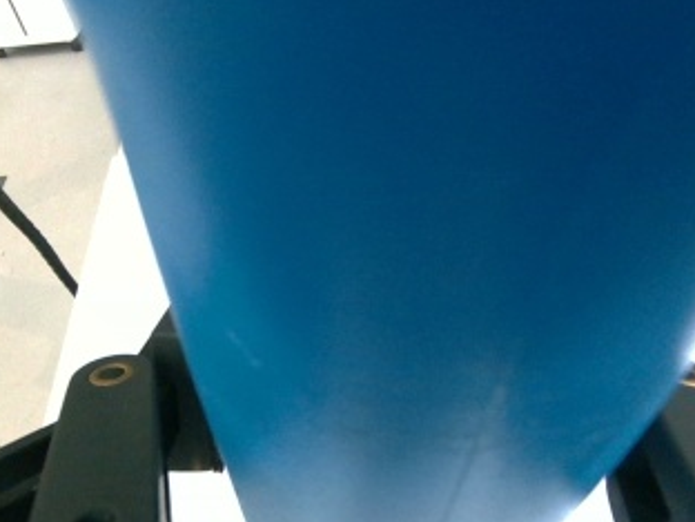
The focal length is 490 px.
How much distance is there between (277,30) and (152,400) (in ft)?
0.184

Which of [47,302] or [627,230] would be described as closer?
[627,230]

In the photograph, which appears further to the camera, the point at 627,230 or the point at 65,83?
the point at 65,83

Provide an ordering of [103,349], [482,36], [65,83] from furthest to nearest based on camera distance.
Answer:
[65,83] → [103,349] → [482,36]

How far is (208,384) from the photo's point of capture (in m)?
0.064

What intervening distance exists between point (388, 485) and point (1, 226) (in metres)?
1.912

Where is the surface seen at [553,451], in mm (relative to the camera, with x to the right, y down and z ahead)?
(26, 24, 62)

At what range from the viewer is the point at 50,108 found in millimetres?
1963

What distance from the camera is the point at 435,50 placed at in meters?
0.031

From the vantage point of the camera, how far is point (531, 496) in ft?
0.229

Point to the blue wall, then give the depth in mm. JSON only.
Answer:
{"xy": [448, 235], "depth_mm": 39}

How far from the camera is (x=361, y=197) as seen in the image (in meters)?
0.038

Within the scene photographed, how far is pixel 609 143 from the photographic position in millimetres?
35

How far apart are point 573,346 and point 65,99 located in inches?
95.99

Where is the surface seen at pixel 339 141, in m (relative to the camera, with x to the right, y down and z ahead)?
(-0.001, -0.009, 0.035)

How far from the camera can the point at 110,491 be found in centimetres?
5.4

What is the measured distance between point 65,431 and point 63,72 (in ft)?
8.713

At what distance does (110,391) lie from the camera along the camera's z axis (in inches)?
2.72
